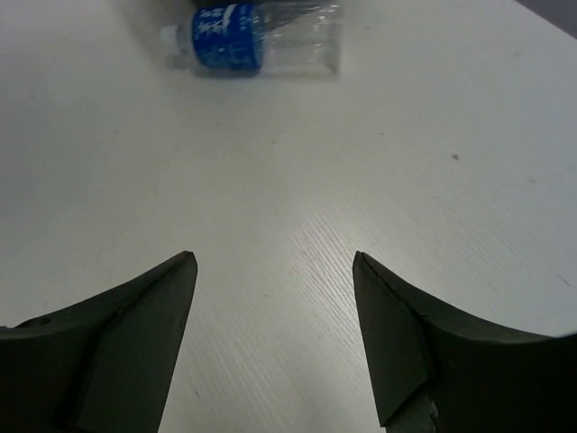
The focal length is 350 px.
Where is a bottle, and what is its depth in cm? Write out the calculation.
Location: (275, 36)
Opposite edges: (160, 36), (340, 36)
Span in pixels = 340 - 160 = 180 px
Physical span ≈ 21.6 cm
Depth = focal length * physical span / span in pixels = 350 * 21.6 / 180 = 42.0 cm
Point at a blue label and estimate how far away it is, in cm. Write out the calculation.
Location: (227, 32)
Opposite edges: (192, 36), (263, 36)
Span in pixels = 263 - 192 = 71 px
Physical span ≈ 7.9 cm
Depth = focal length * physical span / span in pixels = 350 * 7.9 / 71 = 38.9 cm
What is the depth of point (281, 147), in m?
0.38
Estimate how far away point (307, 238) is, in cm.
33.2
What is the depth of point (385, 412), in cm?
10.4
